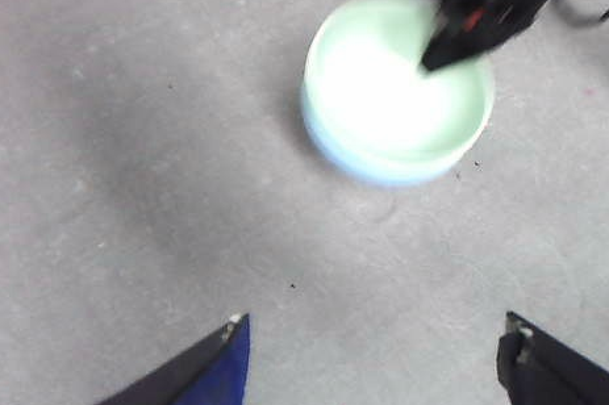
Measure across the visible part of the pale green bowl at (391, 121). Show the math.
Actual span ≈ 15.1 cm
Opposite edges: (322, 26), (458, 159)
Span in the image = √((458 − 322)² + (159 − 26)²) = 190 px
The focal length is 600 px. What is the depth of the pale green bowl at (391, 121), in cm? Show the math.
Depth = focal length × actual span / span in the image = 600 × 15.1 / 190 = 47.7 cm
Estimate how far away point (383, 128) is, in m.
0.502
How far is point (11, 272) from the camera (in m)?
0.492
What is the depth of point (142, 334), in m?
0.481
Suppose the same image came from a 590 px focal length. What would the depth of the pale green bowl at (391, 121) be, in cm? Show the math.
Depth = focal length × actual span / span in the image = 590 × 15.1 / 190 = 46.9 cm
